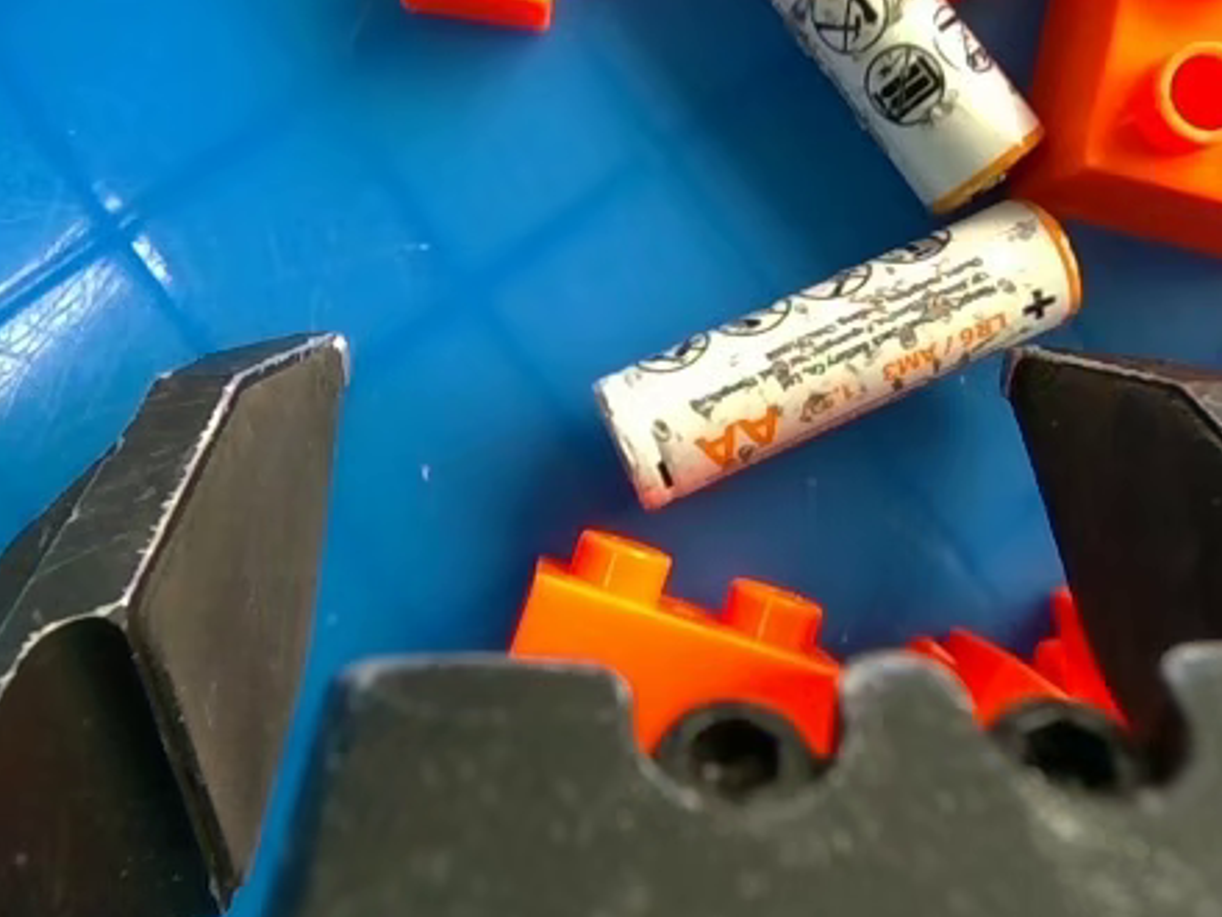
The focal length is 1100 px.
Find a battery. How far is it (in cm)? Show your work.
Location: (748, 387)
Opposite edges: (619, 447), (1067, 243)
Span in the image = √((1067 − 619)² + (447 − 243)²) = 492 px
True span ≈ 4.9 cm
Distance from the camera = focal length × true span / span in the image = 1100 × 4.9 / 492 = 11.0 cm
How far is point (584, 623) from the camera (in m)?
0.10
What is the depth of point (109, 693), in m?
0.06
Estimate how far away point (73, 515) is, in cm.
6.7
